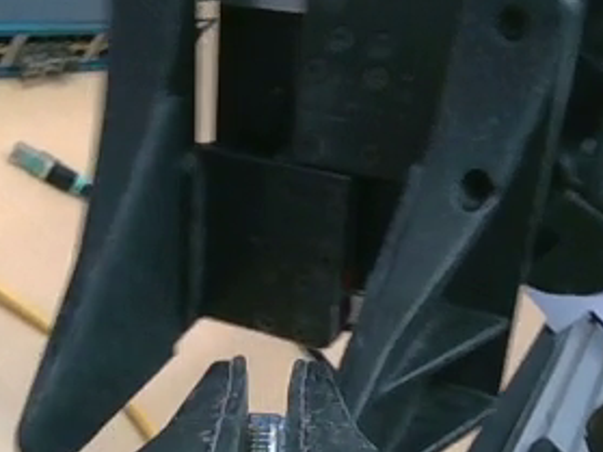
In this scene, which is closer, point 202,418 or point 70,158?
point 202,418

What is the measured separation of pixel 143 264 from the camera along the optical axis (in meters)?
0.20

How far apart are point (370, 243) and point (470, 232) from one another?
4.6cm

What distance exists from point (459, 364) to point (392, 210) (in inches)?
1.58

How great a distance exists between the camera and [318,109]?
204 mm

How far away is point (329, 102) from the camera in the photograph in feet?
0.66

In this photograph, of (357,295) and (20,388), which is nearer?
(357,295)

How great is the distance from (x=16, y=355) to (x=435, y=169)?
290mm

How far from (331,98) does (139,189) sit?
5.0 cm

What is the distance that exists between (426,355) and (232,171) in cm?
7.2

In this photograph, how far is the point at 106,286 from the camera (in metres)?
0.19

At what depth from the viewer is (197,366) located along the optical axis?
1.537ft

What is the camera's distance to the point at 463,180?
173mm

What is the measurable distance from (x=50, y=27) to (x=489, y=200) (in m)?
0.41

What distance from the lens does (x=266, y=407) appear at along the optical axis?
1.585ft

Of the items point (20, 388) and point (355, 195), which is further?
point (20, 388)

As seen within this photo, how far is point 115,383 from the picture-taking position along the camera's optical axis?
7.77 inches

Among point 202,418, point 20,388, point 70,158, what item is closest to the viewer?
point 202,418

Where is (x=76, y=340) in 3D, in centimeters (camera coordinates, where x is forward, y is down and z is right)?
(18.0, 2.5, -4.8)

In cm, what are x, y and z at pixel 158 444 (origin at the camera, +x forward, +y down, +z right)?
(10.1, 2.6, -1.7)

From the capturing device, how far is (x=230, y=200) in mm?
220

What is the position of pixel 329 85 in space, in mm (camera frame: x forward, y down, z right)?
(201, -33, 7)

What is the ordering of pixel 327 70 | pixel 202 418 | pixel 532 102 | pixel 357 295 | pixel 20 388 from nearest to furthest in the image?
pixel 202 418 < pixel 532 102 < pixel 327 70 < pixel 357 295 < pixel 20 388
